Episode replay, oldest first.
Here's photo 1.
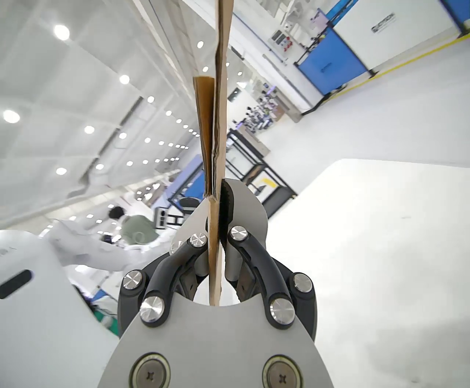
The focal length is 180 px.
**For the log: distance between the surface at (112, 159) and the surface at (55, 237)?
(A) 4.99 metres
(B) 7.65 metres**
A

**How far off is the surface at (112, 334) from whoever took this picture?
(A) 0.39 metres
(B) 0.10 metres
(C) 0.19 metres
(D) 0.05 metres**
A

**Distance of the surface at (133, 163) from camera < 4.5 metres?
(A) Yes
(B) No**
B

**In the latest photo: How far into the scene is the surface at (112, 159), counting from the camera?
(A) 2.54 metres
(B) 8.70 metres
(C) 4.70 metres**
C

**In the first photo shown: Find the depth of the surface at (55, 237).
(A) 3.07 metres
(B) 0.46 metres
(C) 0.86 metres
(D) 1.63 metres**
B

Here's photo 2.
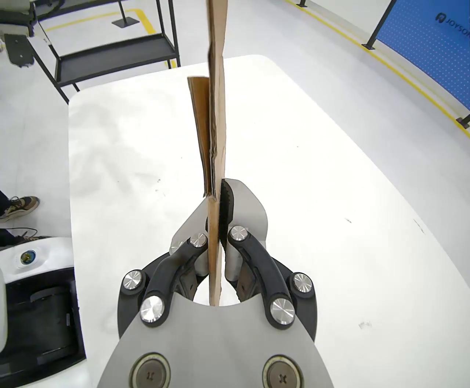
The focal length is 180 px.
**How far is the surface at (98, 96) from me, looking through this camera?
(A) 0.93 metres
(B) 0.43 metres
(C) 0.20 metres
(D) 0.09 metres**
B

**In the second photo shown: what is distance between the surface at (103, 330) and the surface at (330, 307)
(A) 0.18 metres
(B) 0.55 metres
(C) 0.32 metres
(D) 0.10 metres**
C

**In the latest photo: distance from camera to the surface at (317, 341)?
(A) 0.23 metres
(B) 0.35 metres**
A

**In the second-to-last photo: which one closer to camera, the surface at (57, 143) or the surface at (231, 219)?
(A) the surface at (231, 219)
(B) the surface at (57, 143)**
A

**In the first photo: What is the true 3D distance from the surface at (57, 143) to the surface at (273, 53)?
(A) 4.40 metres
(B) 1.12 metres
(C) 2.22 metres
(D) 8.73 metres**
A

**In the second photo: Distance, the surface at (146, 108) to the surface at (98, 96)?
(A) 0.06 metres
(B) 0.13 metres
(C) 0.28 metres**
B

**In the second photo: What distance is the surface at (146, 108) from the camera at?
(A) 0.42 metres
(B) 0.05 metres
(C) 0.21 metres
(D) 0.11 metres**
A

